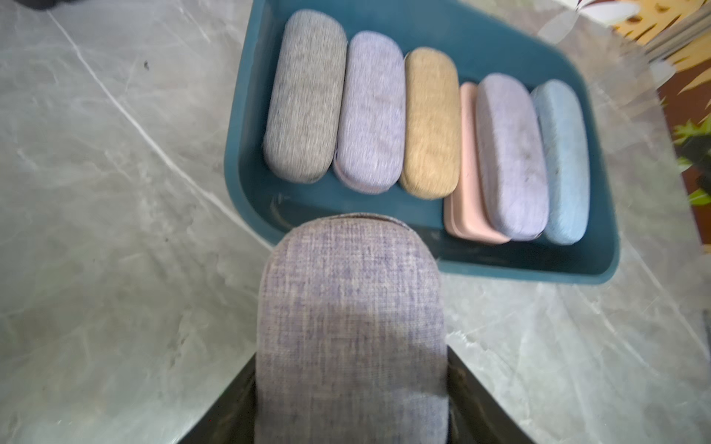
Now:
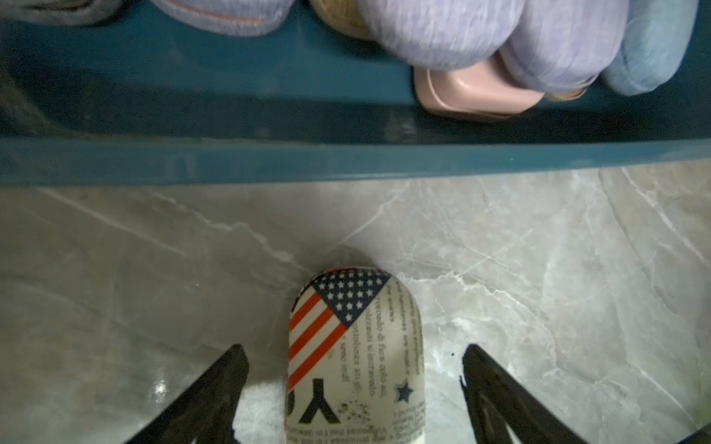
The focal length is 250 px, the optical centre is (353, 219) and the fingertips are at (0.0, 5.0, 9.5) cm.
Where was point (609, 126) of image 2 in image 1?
[552, 258]
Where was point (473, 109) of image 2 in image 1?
[475, 238]
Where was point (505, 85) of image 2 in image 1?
[491, 231]
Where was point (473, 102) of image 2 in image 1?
[474, 235]
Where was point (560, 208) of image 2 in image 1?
[530, 303]
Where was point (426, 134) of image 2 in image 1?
[448, 245]
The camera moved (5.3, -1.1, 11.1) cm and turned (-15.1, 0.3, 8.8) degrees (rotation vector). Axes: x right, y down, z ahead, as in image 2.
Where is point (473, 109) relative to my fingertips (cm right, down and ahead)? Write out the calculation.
Same point in image 1: (475, 238)
Lens distortion: small, but non-square pixels can throw off triangulation
Depth by eye ≈ 13.2 cm
Right of the camera ≈ 6.3 cm
Down from the camera ≈ -5.5 cm
From the fingertips = (right, down, depth) - fingertips = (6.3, -5.5, 13.2) - (0.0, 5.0, 9.5) = (6.3, -10.5, 3.7) cm
If I closed now, would that point be between the fingertips? no
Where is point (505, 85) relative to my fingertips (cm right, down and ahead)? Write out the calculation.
Same point in image 1: (491, 231)
Lens distortion: small, but non-square pixels can throw off triangulation
Depth by eye ≈ 12.6 cm
Right of the camera ≈ 7.7 cm
Down from the camera ≈ -6.3 cm
From the fingertips = (right, down, depth) - fingertips = (7.7, -6.3, 12.6) - (0.0, 5.0, 9.5) = (7.7, -11.3, 3.1) cm
If I closed now, would that point be between the fingertips? no
